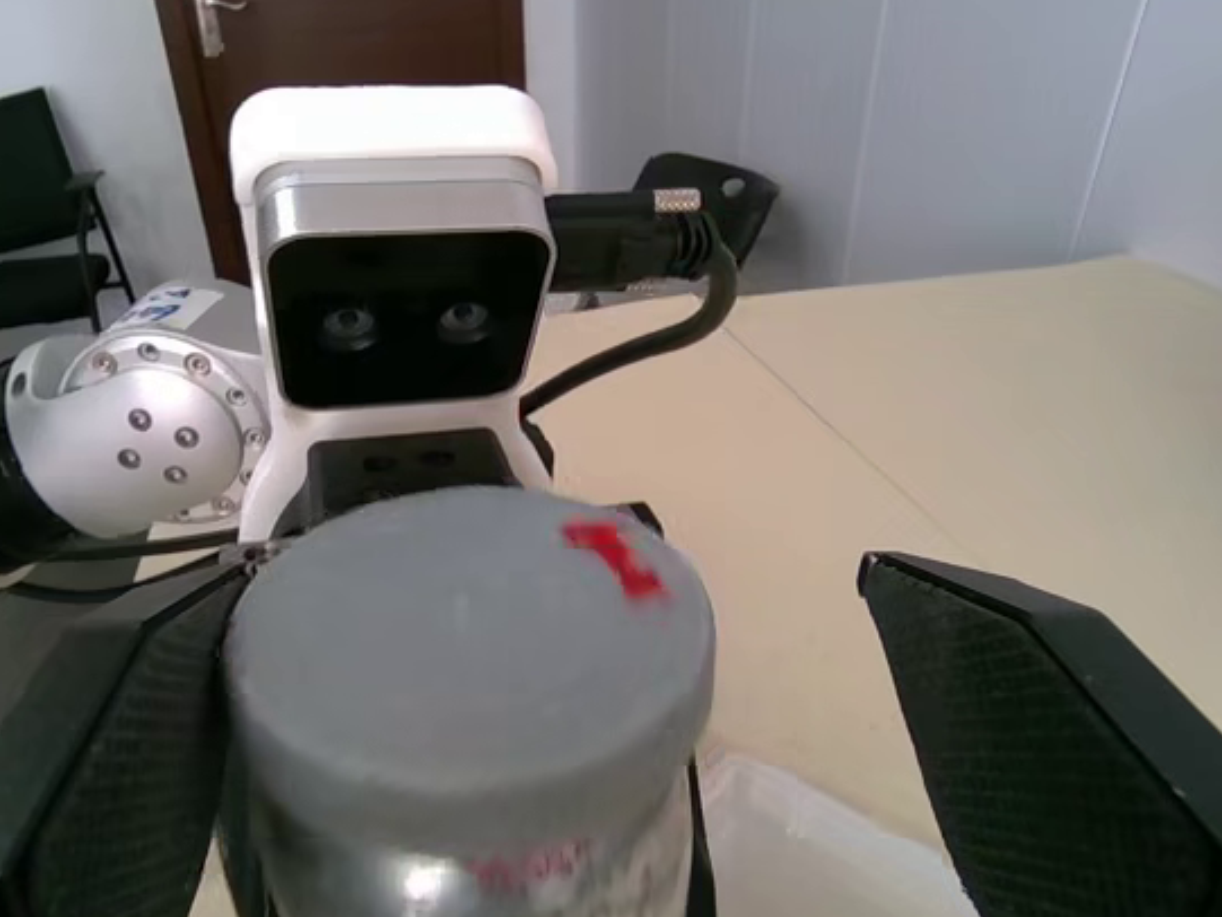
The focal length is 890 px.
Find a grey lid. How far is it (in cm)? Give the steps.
Pixel: (455, 683)
Edges: (230, 697), (712, 641)
Span in pixels = sqrt((712 - 230)**2 + (697 - 641)**2) = 485 px
Real span ~ 4.4 cm
Distance from the camera = focal length * real span / span in pixels = 890 * 4.4 / 485 = 8.1 cm
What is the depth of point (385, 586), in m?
0.087
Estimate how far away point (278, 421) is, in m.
0.155
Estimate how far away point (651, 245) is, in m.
0.154
